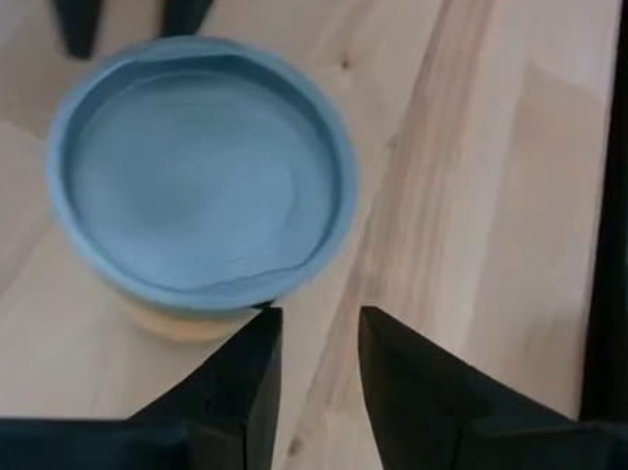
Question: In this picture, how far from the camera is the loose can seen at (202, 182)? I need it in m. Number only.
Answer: 0.096

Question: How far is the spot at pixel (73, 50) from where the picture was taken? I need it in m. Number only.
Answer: 0.110

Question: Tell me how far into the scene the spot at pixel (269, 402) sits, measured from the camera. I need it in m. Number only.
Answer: 0.079

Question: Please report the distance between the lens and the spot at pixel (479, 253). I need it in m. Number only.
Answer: 0.178

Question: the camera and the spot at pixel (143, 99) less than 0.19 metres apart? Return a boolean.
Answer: True

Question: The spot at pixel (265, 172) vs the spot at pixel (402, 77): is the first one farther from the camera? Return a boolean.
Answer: False

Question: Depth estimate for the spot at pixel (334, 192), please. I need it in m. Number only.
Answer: 0.105

